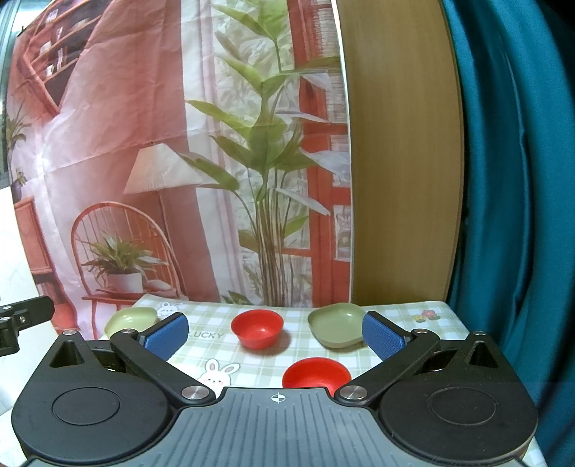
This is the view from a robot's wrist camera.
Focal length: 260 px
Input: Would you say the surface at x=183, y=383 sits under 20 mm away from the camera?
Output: No
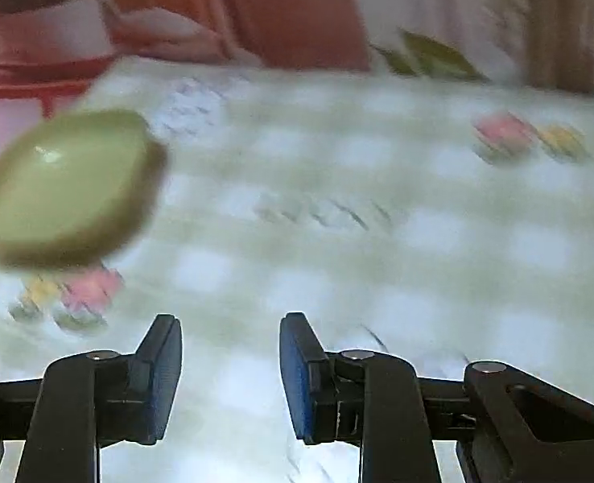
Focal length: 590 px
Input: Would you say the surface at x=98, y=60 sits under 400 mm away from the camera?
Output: No
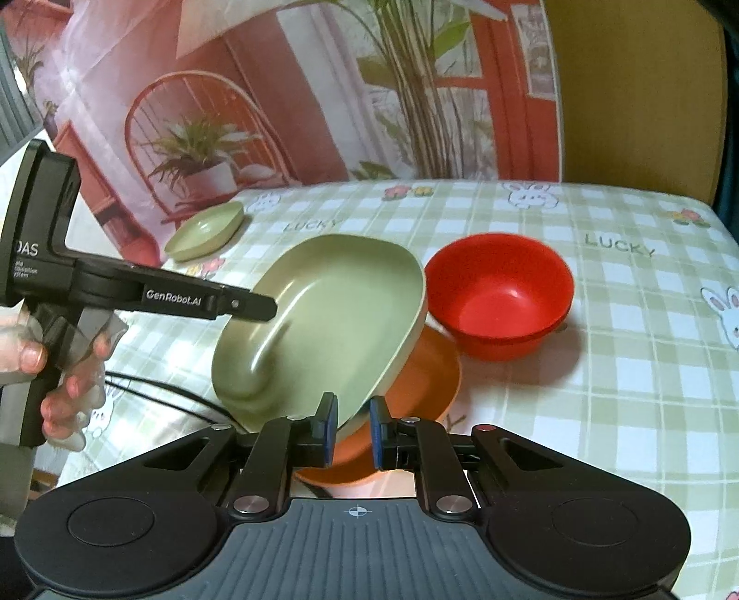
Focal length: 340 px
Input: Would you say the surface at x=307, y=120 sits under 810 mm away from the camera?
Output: Yes
